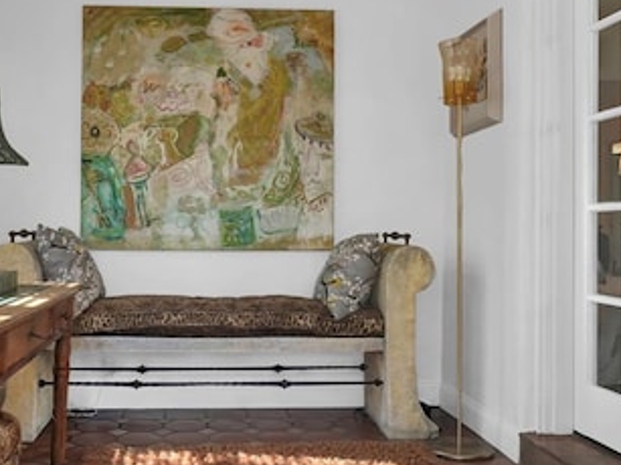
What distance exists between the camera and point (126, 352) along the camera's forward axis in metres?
3.69

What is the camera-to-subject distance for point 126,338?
368 cm

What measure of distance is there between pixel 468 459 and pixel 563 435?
0.40m

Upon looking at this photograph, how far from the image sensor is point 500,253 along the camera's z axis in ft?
11.6

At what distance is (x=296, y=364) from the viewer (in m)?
4.30

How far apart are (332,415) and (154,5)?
8.33ft

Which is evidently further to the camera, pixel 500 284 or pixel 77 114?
pixel 77 114

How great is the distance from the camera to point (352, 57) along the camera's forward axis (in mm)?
4527

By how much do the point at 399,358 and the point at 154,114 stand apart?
77.4 inches

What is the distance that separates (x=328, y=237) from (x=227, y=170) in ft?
2.29

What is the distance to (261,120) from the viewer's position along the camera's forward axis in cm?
442

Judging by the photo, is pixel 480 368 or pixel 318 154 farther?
pixel 318 154

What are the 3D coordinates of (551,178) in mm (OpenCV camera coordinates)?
(994, -219, 3230)

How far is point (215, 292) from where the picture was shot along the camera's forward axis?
4.40 metres

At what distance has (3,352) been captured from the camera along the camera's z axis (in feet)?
5.85

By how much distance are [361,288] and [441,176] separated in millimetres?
1050

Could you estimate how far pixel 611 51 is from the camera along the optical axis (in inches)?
118

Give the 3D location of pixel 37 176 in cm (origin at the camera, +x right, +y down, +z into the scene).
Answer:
(-156, -32, 431)

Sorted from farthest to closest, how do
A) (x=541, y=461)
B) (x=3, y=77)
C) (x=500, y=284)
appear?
(x=3, y=77)
(x=500, y=284)
(x=541, y=461)

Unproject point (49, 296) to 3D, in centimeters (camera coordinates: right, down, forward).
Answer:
(-82, 20, 235)

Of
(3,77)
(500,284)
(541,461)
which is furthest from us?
(3,77)

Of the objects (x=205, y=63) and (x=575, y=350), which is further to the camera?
(x=205, y=63)

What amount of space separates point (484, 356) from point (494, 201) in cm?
75
